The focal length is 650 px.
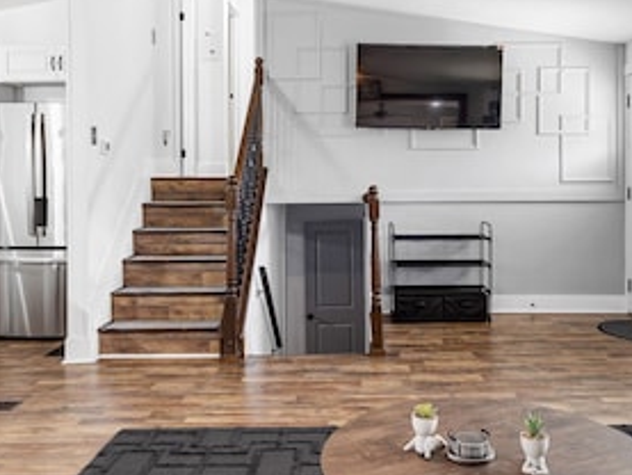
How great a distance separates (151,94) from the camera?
5790 millimetres

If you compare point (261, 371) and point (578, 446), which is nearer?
point (578, 446)

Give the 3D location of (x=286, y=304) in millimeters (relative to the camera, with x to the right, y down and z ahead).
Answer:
(-281, 649, 6649)

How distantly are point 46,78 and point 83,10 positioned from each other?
1339 mm

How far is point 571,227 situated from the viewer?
6072 millimetres

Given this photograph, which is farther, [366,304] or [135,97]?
[366,304]

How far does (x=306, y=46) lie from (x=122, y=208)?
2.28 m

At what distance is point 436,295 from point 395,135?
155 cm

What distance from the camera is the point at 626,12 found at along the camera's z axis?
15.8 feet

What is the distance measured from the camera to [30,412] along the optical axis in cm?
374

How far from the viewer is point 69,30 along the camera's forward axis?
4.48 meters

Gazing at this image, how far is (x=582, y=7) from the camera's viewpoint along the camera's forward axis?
489 cm

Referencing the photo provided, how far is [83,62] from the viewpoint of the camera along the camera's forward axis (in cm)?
456

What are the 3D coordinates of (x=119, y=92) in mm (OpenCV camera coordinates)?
(-1522, -1148, 5103)

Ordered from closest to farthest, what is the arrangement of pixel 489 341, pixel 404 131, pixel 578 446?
pixel 578 446 < pixel 489 341 < pixel 404 131

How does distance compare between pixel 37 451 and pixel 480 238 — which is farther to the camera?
pixel 480 238

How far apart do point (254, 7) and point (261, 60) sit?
2.13 ft

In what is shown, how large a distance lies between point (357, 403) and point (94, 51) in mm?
3046

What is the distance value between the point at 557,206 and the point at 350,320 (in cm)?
232

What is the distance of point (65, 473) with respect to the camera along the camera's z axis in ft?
9.74

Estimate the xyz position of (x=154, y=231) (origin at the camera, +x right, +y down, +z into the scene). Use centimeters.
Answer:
(-133, -7, 551)

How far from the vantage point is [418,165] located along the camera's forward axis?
615 centimetres

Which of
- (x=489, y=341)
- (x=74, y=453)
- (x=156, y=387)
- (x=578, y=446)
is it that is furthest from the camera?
(x=489, y=341)
